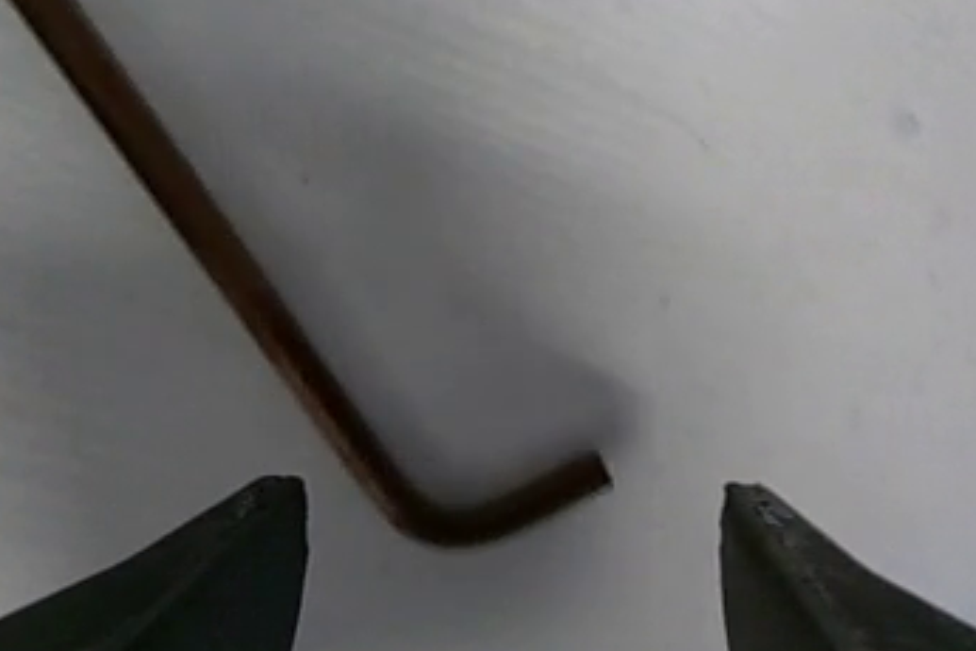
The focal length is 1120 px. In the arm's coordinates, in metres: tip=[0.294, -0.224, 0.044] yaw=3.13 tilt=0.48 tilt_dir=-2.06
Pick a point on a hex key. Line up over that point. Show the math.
Hex key: at (151, 142)
Spot straight below the gripper: (471, 407)
Error right in the picture: about -0.042 m
Error up in the picture: about 0.045 m
Picture right, in the arm's axes = (cos(yaw), sin(yaw)) = (cos(3.13), sin(3.13)) = (-1.000, 0.012)
Picture up, in the arm's axes = (-sin(yaw), cos(yaw)) = (-0.012, -1.000)
Move = error right * picture right + error up * picture up = -0.042 * (-1.000, 0.012) + 0.045 * (-0.012, -1.000) = (0.041, -0.046) m
New position = tip + move = (0.294, -0.224) + (0.041, -0.046) = (0.335, -0.270) m
Distance to move = sqrt(0.041^2 + (-0.046)^2) = 0.062 m
Lined up already (within 0.02 m)? 0.062 >= 0.02, so no
